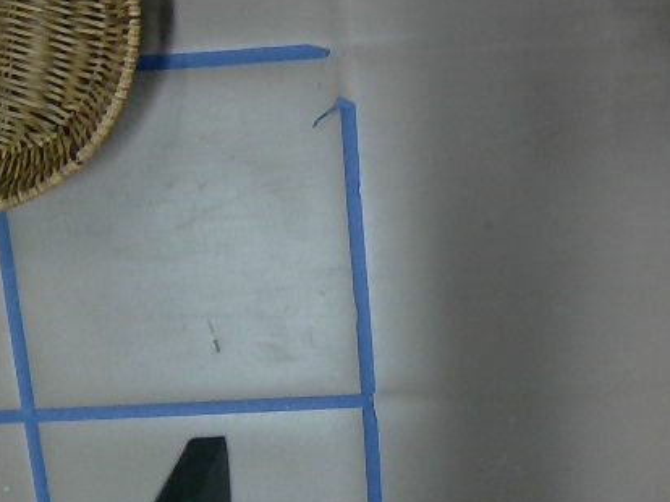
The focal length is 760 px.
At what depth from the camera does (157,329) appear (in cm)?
52.4

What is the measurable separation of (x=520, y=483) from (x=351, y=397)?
132 mm

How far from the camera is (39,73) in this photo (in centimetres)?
48.4

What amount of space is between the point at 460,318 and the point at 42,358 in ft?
0.939

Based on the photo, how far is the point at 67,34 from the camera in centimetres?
47.7

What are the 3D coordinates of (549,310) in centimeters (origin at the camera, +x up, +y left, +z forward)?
(-3.9, -14.1, 49.1)

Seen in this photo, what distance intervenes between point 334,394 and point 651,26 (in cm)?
31.4

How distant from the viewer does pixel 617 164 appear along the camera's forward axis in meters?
0.464

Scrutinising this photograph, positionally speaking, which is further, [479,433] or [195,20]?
[479,433]

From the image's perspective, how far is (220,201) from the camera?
0.498 m

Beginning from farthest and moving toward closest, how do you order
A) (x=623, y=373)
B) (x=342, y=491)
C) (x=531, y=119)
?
(x=342, y=491)
(x=623, y=373)
(x=531, y=119)

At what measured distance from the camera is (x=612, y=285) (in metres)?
0.483

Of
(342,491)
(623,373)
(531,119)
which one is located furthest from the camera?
(342,491)

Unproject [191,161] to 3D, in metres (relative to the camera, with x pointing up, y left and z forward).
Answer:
(0.058, 0.092, 0.493)

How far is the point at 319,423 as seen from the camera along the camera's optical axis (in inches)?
20.76

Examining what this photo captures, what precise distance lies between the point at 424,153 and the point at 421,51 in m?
0.064

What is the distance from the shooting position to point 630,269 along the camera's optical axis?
0.479m

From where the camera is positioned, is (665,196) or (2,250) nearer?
(665,196)

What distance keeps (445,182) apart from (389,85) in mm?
71

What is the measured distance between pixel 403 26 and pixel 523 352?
22.6 centimetres

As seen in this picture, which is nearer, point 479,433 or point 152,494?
point 479,433

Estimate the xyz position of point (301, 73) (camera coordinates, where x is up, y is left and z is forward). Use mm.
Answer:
(111, 21, 472)

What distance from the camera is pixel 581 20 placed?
0.446 m
